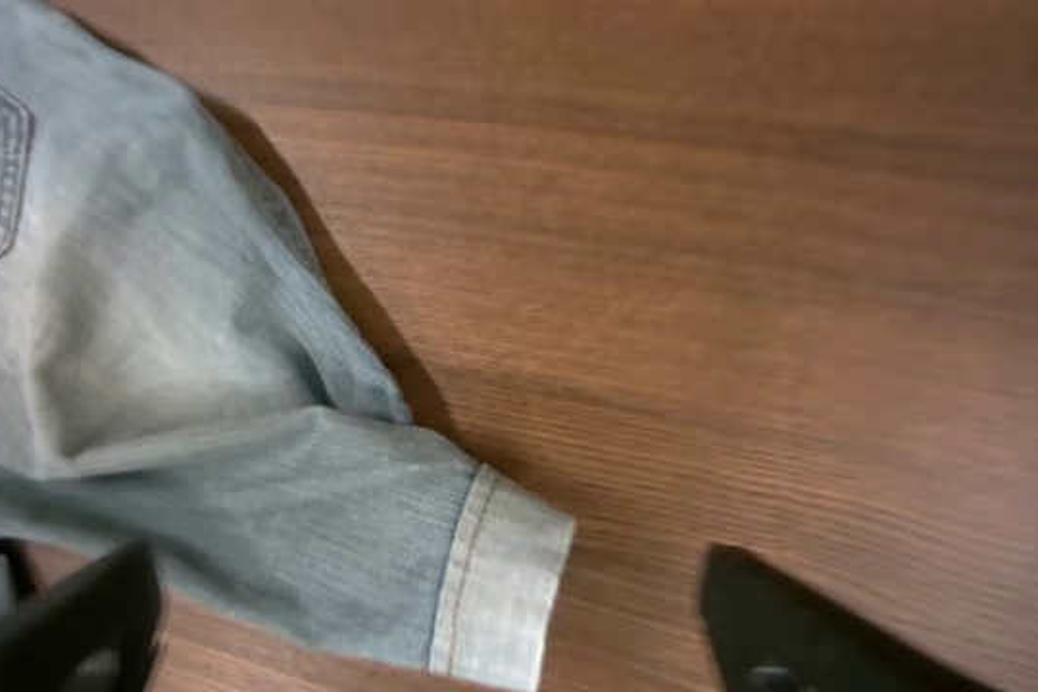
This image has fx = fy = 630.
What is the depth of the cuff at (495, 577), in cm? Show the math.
True size ≈ 3.6 cm
Endpoints: (448, 566), (555, 591)
Size in the image = √((555 − 448)² + (591 − 566)²) = 110 px
Depth = focal length × true size ÷ size in the image = 630 × 3.6 ÷ 110 = 20.6 cm
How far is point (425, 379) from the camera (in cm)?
24.6
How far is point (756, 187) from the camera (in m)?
0.223
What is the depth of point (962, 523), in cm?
20.5
